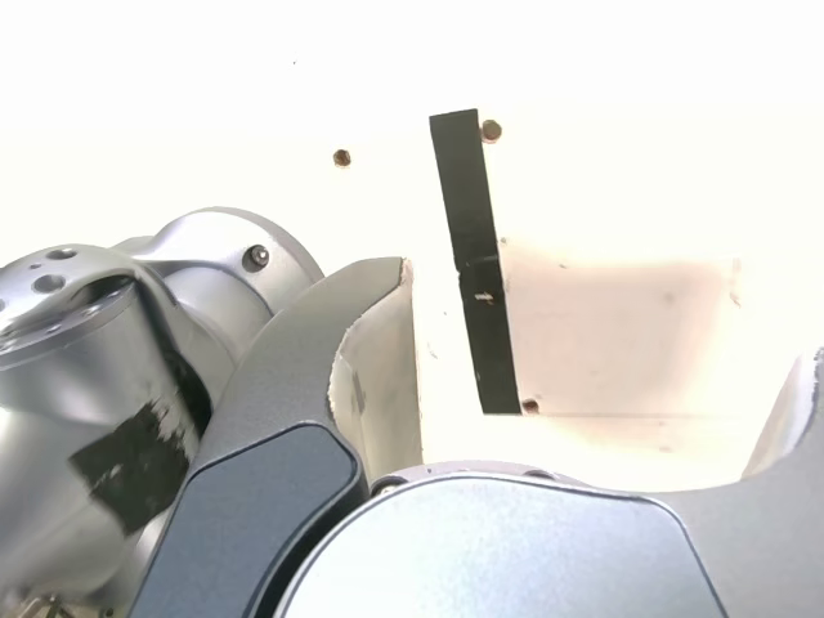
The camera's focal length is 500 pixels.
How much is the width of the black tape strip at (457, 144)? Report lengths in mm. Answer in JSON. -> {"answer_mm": 18}
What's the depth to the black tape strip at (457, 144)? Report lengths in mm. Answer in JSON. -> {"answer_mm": 202}
